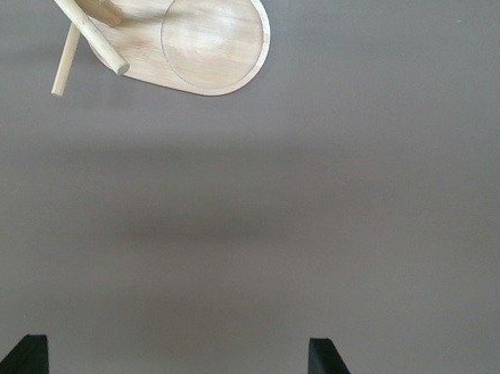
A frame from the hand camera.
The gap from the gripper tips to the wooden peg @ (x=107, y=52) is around 0.177 meters.
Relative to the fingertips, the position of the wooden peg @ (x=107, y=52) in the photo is higher.
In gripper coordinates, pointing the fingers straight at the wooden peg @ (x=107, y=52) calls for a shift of 0.050 meters left and 0.128 meters up.
